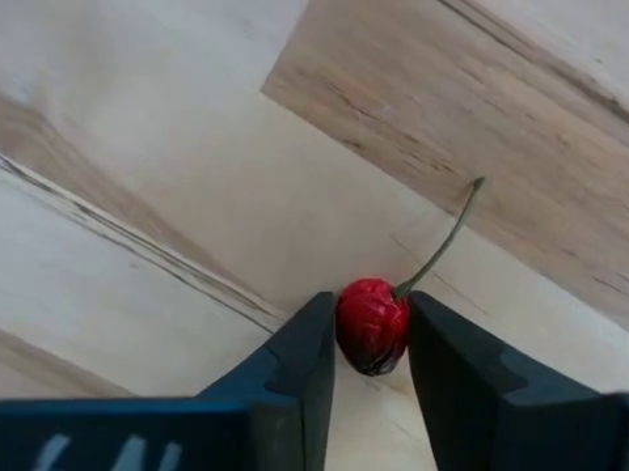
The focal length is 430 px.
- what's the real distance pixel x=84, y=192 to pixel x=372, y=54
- 7.3 centimeters
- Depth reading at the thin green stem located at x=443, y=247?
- 10.4 centimeters
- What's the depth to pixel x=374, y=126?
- 9.5 centimeters
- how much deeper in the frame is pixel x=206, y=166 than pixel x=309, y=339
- 2.1 centimeters
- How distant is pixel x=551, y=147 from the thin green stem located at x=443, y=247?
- 3.4 centimeters
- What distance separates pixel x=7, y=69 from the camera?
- 9.3 centimeters
